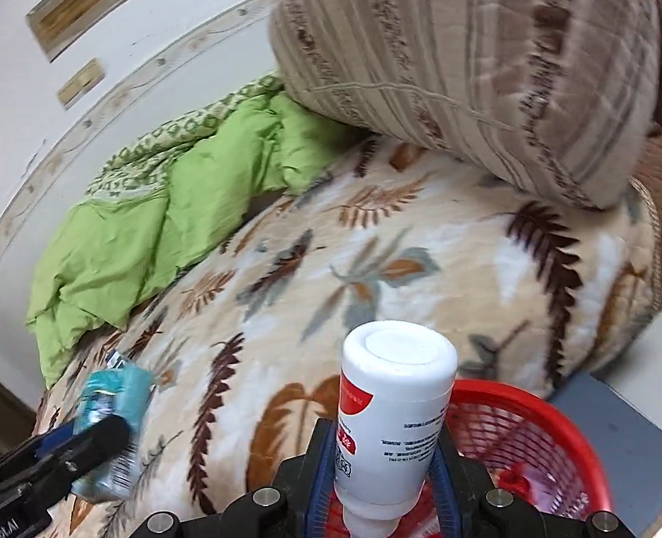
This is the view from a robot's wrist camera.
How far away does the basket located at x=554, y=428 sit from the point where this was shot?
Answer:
Around 0.163 m.
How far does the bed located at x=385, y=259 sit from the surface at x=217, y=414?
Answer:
Around 0.250 m.
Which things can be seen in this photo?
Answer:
A white bottle, a gripper, a red basket, a blue-green packet, a leaf-print bed cover, a green blanket, a striped pillow and a wall are in view.
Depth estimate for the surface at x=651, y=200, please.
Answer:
Around 0.275 m.
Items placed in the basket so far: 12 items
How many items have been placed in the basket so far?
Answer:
So far, 12 items have been placed in the basket.
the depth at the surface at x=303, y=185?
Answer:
Around 0.732 m.
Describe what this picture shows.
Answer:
A gripper holds an upside-down white bottle over a red basket, beside a bed with a leaf-patterned cover, a green blanket and a striped pillow.
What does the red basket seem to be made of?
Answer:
Plastic
